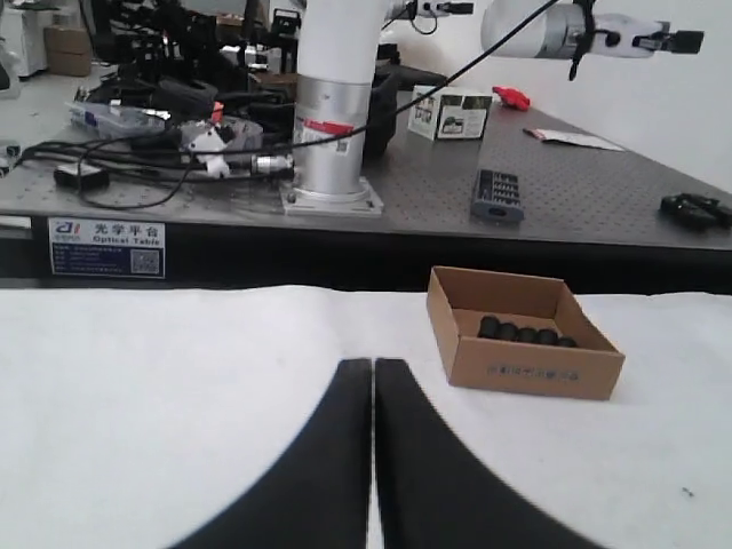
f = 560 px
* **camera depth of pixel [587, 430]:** 48.0 centimeters
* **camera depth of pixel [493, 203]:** 76.5 centimeters
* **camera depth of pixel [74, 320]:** 53.7 centimeters
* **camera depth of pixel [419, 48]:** 209.3 centimeters
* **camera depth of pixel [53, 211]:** 58.6 centimeters
